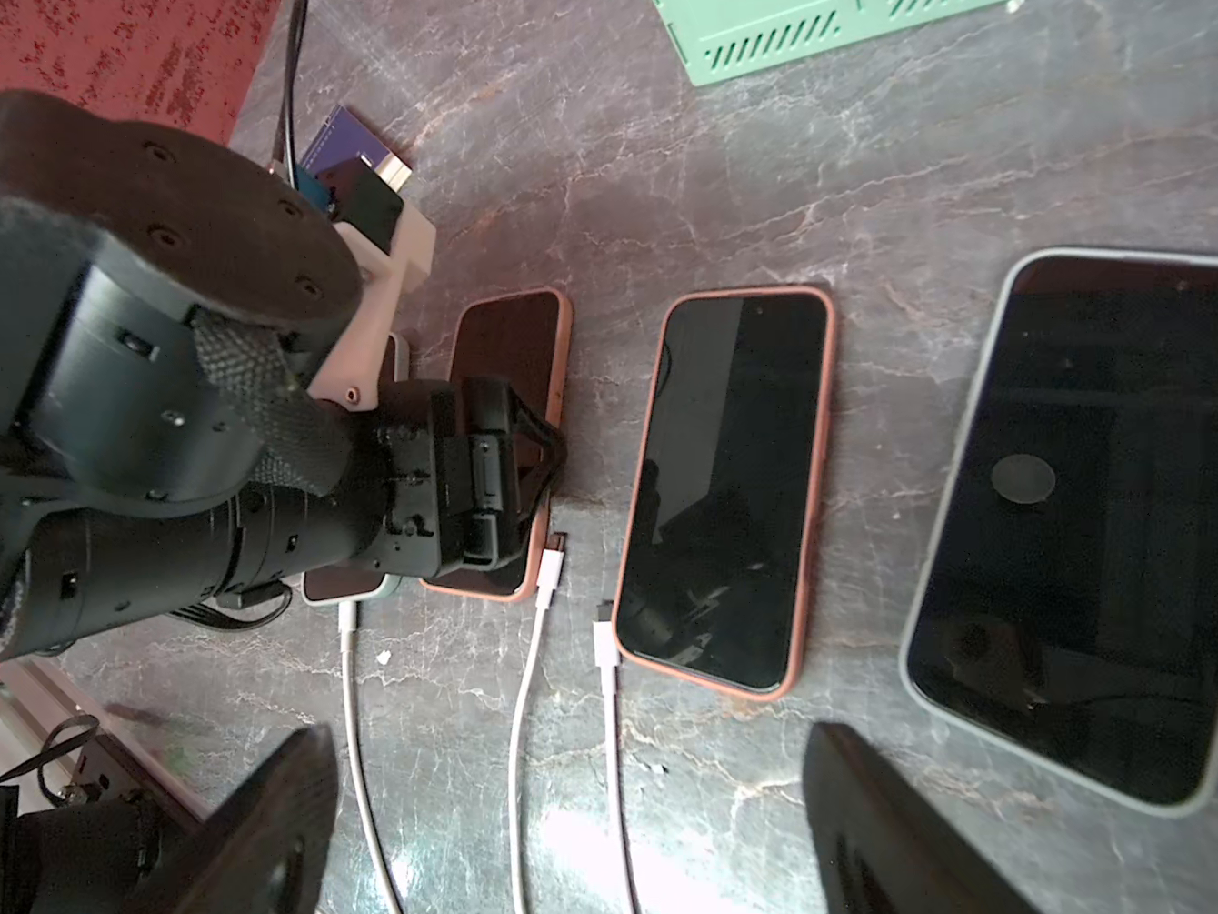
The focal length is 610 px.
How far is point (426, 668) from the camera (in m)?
0.309
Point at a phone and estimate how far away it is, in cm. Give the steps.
Pixel: (1095, 571)
Edge pixels: (1046, 766), (1176, 254)
Apparent size = sqrt((1176 - 1046)^2 + (766 - 254)^2) = 528 px
Real size ≈ 15.2 cm
Depth = focal length * real size / apparent size = 610 * 15.2 / 528 = 17.6 cm
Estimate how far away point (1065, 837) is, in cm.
17.4
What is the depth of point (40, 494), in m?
0.132
